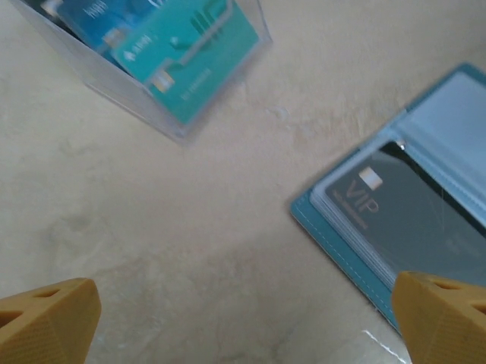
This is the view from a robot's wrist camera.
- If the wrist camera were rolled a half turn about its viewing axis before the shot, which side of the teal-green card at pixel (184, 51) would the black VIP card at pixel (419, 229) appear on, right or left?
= left
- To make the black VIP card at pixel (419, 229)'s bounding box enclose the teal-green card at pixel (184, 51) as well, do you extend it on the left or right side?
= left
